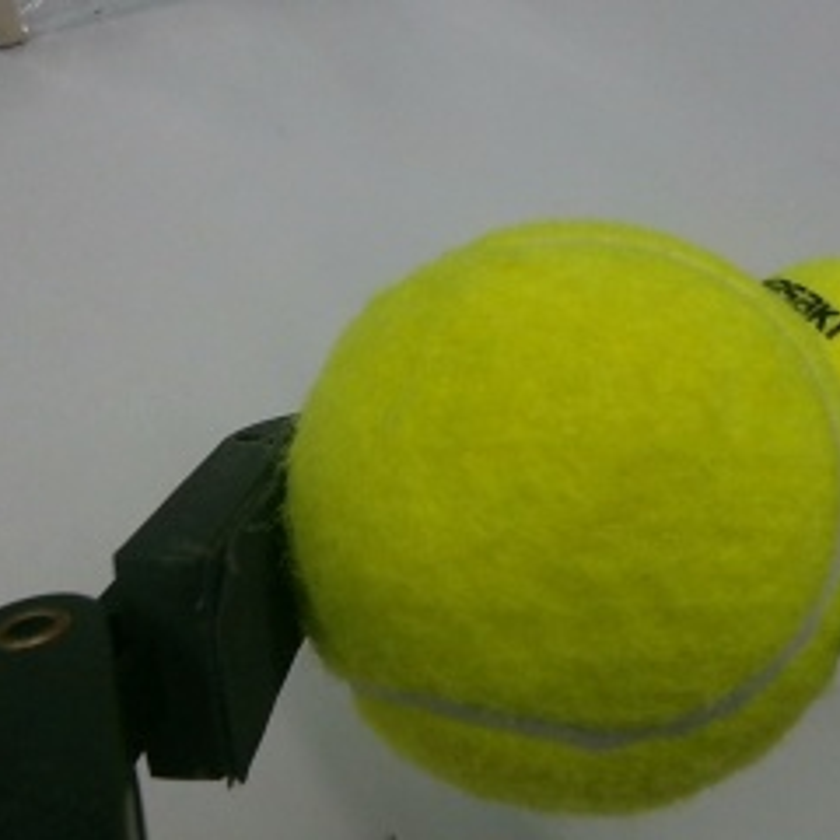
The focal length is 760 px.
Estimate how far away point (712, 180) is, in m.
0.261
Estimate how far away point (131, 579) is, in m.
0.066
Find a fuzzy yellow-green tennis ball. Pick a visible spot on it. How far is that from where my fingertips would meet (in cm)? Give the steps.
Where the fingertips would meet: at (559, 463), depth: about 11.2 cm
Fuzzy yellow-green tennis ball: at (579, 498), depth: about 6.9 cm
Ahead = object depth - fingertip depth = 6.9 - 11.2 = -4.3 cm
Right of the fingertips: about -0.2 cm
Down from the fingertips: about 0.1 cm
Total distance = sqrt(ahead^2 + right^2 + down^2) = sqrt((-4.3)^2 + (-0.2)^2 + 0.1^2) = 4.3 cm
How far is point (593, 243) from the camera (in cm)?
7.9
